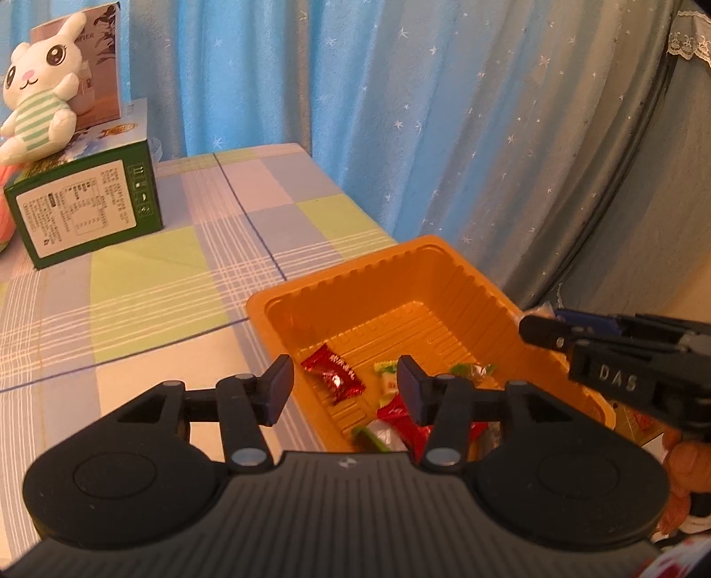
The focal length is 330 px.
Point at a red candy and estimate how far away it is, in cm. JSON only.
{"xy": [339, 376], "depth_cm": 27.2}
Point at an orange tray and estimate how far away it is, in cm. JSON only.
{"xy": [413, 298], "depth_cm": 36.2}
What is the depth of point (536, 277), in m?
1.158
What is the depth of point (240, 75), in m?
0.577
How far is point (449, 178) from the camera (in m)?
0.875
